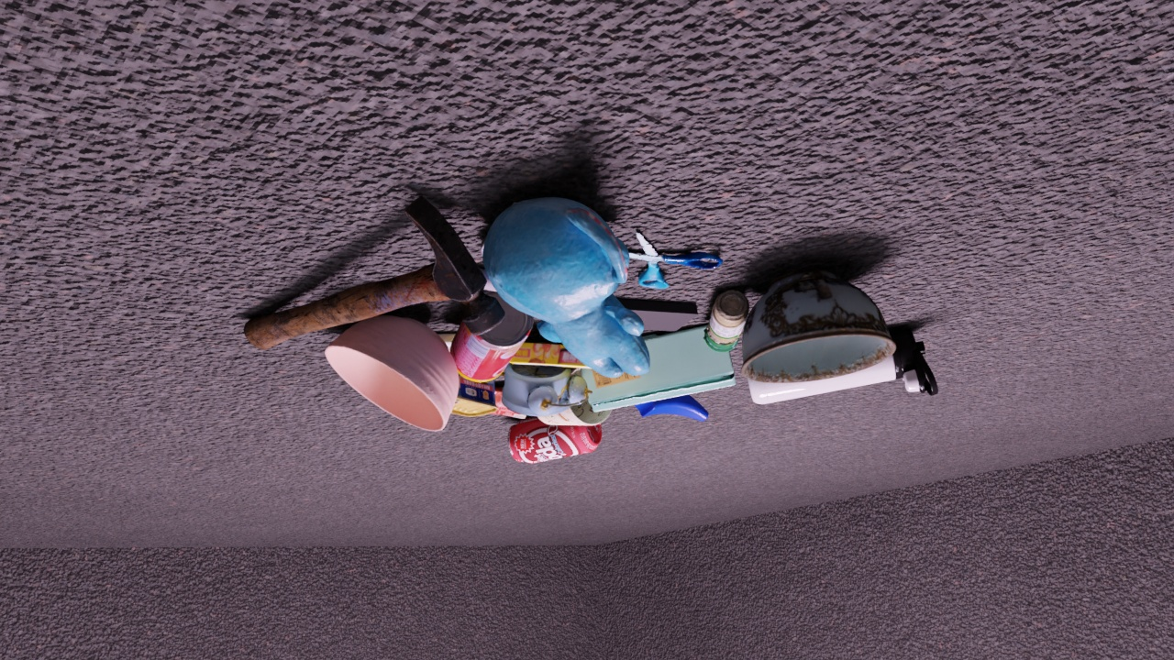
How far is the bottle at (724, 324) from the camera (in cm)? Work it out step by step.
Edges: (735, 289), (719, 351)
Physical size across the line of sight ≈ 7.2 cm
Size in the image = √((735 − 719)² + (351 − 289)²) = 64 px
Focal length ≈ 840 px
Distance = focal length × physical size ÷ size in the image = 840 × 7.2 ÷ 64 = 94.5 cm
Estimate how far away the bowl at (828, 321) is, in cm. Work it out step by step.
Edges: (741, 342), (894, 343)
Physical size across the line of sight ≈ 16.3 cm
Size in the image = √((894 − 741)² + (343 − 342)²) = 153 px
Distance = focal length × physical size ÷ size in the image = 840 × 16.3 ÷ 153 = 89.5 cm
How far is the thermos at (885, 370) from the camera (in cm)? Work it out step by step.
Edges: (748, 383), (933, 373)
Physical size across the line of sight ≈ 24.6 cm
Size in the image = √((933 − 748)² + (383 − 373)²) = 185 px
Distance = focal length × physical size ÷ size in the image = 840 × 24.6 ÷ 185 = 111.7 cm
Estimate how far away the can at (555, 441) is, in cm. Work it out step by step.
Edges: (508, 441), (600, 441)
Physical size across the line of sight ≈ 14.9 cm
Size in the image = 600 − 508 = 92 px
Distance = focal length × physical size ÷ size in the image = 840 × 14.9 ÷ 92 = 136.0 cm
